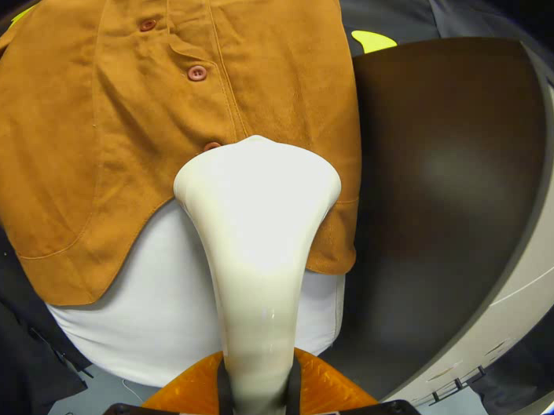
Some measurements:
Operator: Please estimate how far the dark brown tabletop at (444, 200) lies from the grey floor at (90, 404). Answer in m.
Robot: 1.412 m
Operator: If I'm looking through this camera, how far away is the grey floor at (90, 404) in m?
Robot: 0.553 m
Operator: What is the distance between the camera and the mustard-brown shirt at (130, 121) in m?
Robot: 0.163 m
